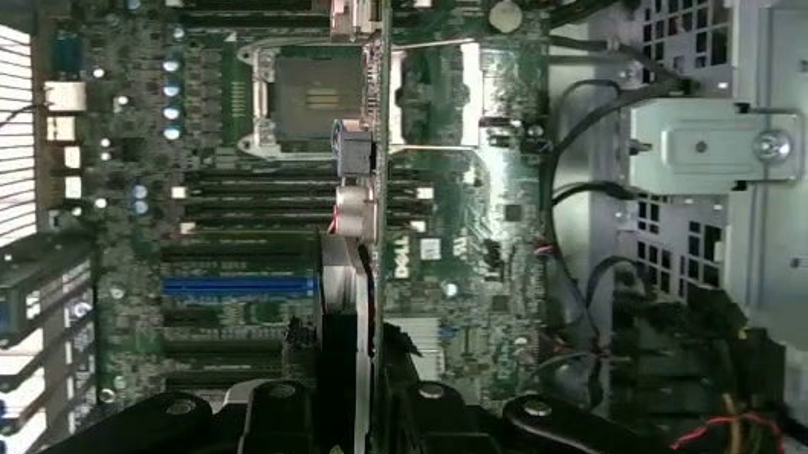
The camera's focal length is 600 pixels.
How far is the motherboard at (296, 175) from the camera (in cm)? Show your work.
Physical span: about 29.7 cm
Opposite edges: (54, 175), (536, 175)
Apparent span = 536 - 54 = 482 px
Distance = focal length * physical span / apparent span = 600 * 29.7 / 482 = 37.0 cm
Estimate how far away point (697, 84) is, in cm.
32.8
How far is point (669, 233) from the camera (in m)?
0.36
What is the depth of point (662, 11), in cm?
36.2
